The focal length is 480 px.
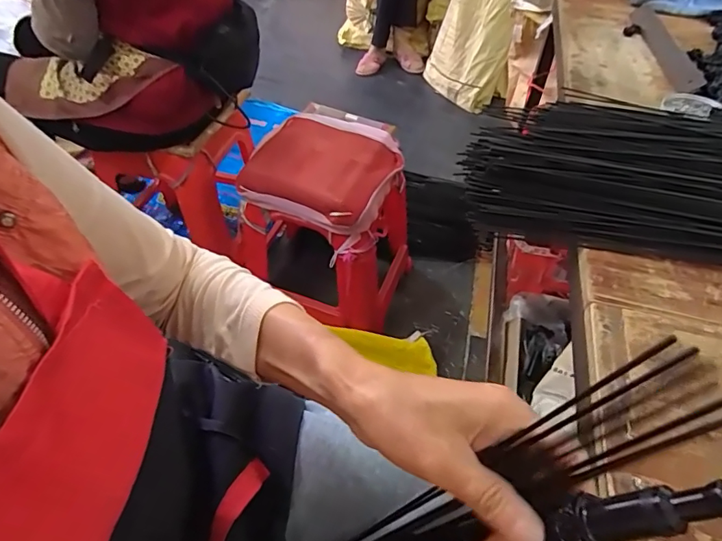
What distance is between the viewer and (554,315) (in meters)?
1.104

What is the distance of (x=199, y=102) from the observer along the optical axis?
1006 millimetres

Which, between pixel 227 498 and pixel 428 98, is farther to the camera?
pixel 428 98

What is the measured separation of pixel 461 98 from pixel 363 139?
3.455ft

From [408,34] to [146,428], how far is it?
2209mm

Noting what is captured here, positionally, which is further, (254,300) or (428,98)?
(428,98)

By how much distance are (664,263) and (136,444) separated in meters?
0.500

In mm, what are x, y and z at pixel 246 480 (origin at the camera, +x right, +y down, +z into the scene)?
(-98, 181, 415)

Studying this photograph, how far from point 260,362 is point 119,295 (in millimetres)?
115

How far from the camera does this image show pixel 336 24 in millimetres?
2516

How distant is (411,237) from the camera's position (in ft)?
4.825

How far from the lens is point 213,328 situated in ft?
1.268

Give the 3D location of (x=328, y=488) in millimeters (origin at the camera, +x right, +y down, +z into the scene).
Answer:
(-29, 194, 431)

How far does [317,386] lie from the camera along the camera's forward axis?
0.299 metres

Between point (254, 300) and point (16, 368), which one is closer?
point (16, 368)

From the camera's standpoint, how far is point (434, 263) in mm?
1454

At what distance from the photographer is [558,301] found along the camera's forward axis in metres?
1.110

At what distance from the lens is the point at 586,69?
2.550 ft

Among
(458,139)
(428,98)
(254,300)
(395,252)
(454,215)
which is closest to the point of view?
(254,300)

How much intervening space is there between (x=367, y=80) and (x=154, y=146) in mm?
1304

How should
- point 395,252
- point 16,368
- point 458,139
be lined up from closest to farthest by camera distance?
point 16,368 → point 395,252 → point 458,139

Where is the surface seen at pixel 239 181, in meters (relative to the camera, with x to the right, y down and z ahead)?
(-0.252, -0.183, 0.998)

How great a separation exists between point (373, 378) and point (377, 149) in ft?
2.747
